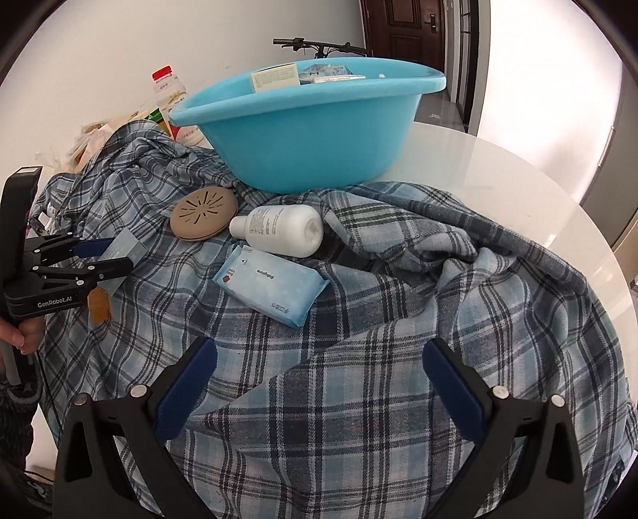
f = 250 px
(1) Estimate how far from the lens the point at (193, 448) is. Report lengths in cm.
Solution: 12.8
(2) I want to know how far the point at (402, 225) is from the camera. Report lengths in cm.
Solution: 14.6
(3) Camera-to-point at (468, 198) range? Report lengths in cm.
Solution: 22.9
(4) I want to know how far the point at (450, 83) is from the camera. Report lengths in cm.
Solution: 214.1
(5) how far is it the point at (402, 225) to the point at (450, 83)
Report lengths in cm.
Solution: 350.5
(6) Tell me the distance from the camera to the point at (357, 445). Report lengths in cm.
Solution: 12.3
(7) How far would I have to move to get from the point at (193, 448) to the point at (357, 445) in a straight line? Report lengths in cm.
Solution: 12.0
